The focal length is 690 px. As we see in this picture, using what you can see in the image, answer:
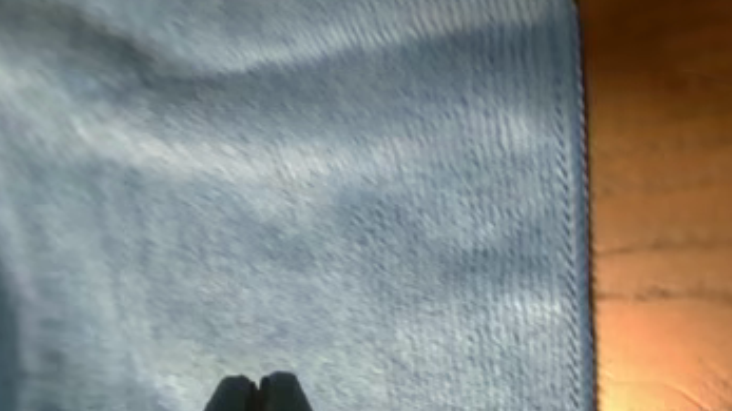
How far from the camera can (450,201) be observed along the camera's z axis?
0.490 ft

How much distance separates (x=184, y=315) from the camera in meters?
0.190

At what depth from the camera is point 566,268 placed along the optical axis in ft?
0.473

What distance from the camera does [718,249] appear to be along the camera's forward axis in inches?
5.27

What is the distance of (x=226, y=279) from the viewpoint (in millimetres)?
181

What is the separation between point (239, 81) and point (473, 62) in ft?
0.183

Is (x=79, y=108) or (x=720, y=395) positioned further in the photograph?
(x=79, y=108)

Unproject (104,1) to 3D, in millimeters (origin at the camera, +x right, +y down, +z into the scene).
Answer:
(-69, -54, 170)

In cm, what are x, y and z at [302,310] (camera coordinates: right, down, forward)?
(-1.6, 2.6, 17.3)

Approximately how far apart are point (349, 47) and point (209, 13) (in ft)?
0.121

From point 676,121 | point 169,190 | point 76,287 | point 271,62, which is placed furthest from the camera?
point 76,287

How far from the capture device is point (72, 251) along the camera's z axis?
203 mm

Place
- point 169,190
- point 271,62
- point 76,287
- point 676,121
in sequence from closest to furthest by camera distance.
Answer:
point 676,121 → point 271,62 → point 169,190 → point 76,287

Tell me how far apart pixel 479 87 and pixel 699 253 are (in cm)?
5.0

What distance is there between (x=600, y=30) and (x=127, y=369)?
0.162m

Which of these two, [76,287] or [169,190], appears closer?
[169,190]

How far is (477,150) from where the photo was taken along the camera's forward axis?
144mm

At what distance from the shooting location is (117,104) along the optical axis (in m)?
0.178

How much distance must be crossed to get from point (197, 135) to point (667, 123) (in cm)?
10.3

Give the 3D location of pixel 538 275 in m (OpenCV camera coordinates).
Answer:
(0.034, 0.014, 0.147)

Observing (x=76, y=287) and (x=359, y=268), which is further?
(x=76, y=287)

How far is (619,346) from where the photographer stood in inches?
5.74

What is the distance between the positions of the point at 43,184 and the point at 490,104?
0.453ft
